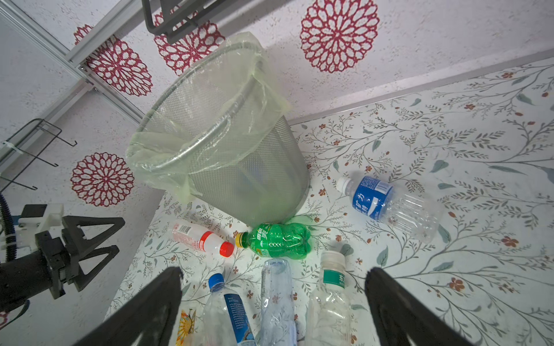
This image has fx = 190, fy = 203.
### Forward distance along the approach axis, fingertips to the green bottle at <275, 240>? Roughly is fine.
The forward offset of the green bottle at <275, 240> from the gripper's fingertips along the gripper's pointing direction is 21 centimetres.

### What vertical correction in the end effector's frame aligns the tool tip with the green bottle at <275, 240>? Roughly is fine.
The gripper's vertical error to the green bottle at <275, 240>, expressed in its own frame, is 19 centimetres down.

